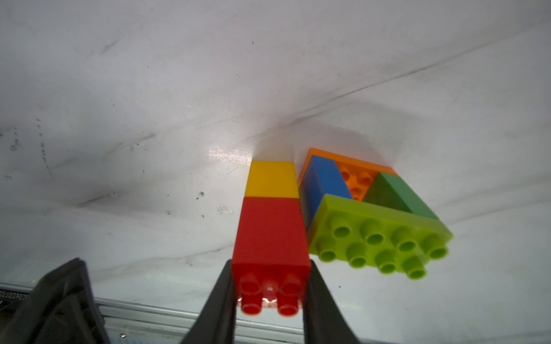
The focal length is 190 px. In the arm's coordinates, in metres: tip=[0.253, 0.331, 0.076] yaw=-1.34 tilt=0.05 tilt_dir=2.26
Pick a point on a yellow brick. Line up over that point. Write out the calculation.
Yellow brick: at (271, 178)
Going straight down, the gripper lands at: (270, 274)
Offset right in the picture ≈ -0.001 m
Offset up in the picture ≈ 0.025 m
Picture right, in the arm's axes = (cos(yaw), sin(yaw)) = (cos(-1.34), sin(-1.34)) = (0.229, -0.973)
Picture up, in the arm's axes = (-sin(yaw), cos(yaw)) = (0.973, 0.229)
Move = offset right × picture right + offset up × picture up = -0.001 × (0.229, -0.973) + 0.025 × (0.973, 0.229) = (0.024, 0.007) m
Goal = tip + move = (0.253, 0.331) + (0.024, 0.007) = (0.277, 0.338) m
Distance to move = √(0.024² + 0.007²) = 0.025 m
Lined up to begin with (within 0.02 m)? 0.025 ≥ 0.02, so no
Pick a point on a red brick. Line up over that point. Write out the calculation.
Red brick: at (270, 238)
Going straight down, the gripper lands at: (270, 274)
Offset right in the picture ≈ -0.001 m
Offset up in the picture ≈ 0.024 m
Picture right, in the arm's axes = (cos(yaw), sin(yaw)) = (cos(-1.34), sin(-1.34)) = (0.229, -0.973)
Picture up, in the arm's axes = (-sin(yaw), cos(yaw)) = (0.973, 0.229)
Move = offset right × picture right + offset up × picture up = -0.001 × (0.229, -0.973) + 0.024 × (0.973, 0.229) = (0.023, 0.006) m
Goal = tip + move = (0.253, 0.331) + (0.023, 0.006) = (0.276, 0.337) m
Distance to move = √(0.023² + 0.006²) = 0.024 m
Lined up to begin with (within 0.02 m)? 0.024 ≥ 0.02, so no
